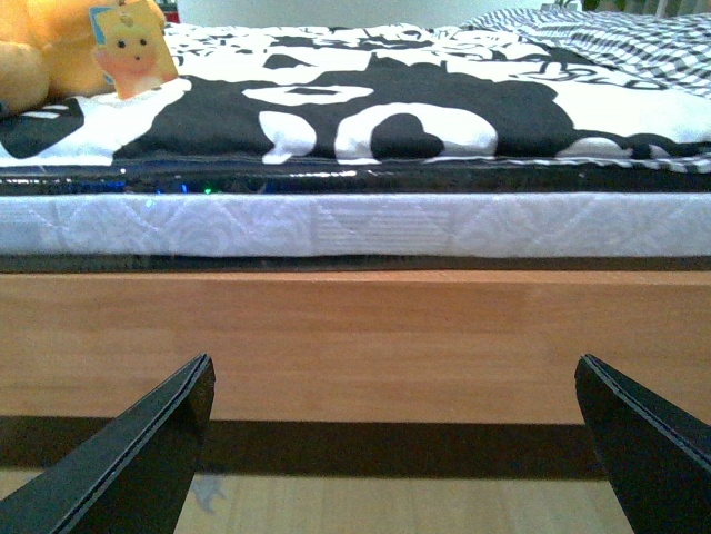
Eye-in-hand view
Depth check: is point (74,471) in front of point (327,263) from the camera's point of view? yes
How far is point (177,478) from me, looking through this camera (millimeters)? approx. 81 mm
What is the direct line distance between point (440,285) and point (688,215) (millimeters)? approx. 188 mm
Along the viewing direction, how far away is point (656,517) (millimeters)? approx. 75 mm
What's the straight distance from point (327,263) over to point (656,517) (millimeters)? approx. 277 mm
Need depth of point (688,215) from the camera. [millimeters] approx. 320 mm
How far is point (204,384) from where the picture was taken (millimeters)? approx. 92 mm
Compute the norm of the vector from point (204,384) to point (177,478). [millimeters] approx. 19 mm
